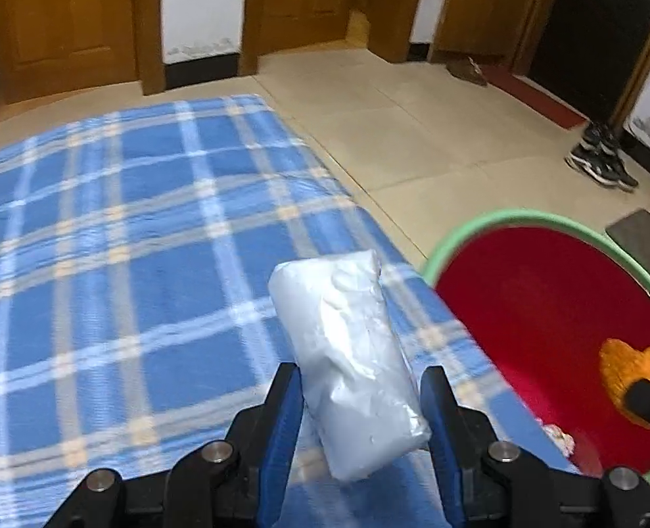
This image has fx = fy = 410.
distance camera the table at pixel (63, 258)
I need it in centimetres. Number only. 21.7
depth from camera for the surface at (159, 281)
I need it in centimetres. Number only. 21.5
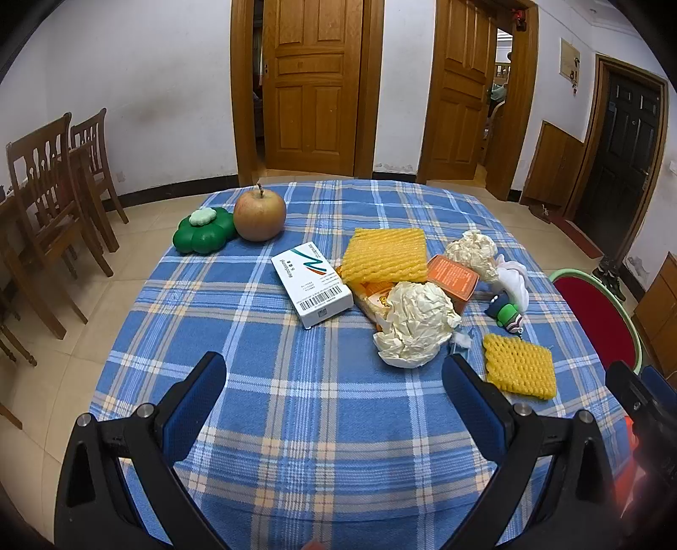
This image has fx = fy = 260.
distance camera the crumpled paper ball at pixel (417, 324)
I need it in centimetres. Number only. 17.5
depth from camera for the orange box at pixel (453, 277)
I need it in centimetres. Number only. 21.6
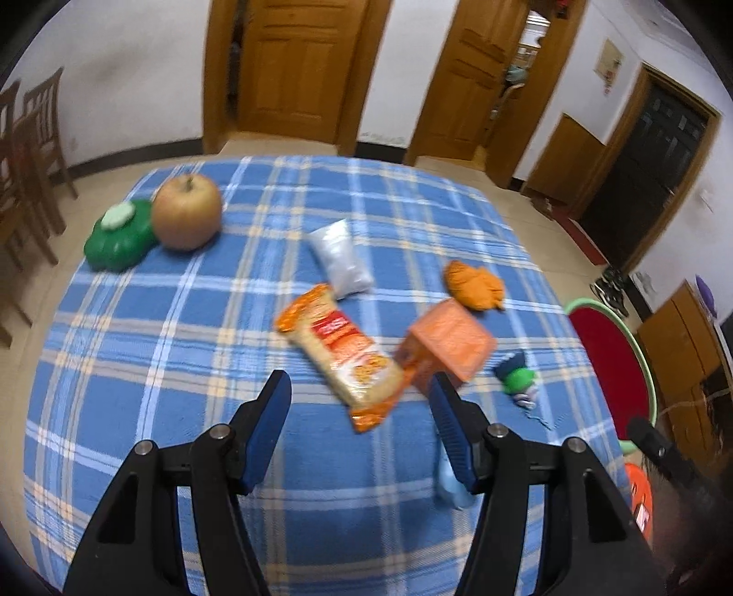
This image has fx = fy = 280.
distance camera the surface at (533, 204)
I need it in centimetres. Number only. 199.8
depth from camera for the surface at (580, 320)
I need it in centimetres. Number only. 35.4
